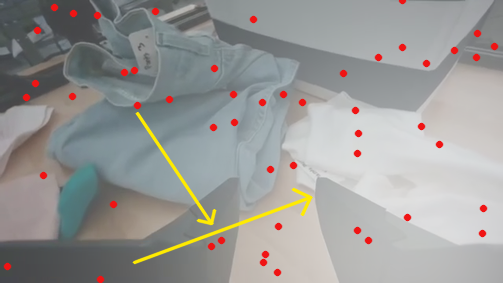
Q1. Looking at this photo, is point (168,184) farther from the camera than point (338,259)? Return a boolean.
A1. True

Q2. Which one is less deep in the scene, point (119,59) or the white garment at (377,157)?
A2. white garment at (377,157)

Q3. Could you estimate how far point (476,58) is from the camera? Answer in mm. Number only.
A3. 405

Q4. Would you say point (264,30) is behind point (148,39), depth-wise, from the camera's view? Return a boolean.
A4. True

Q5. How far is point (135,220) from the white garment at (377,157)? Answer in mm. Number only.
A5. 267

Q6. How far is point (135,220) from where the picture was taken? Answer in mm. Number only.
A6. 283

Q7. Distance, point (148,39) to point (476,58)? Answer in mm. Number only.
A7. 488

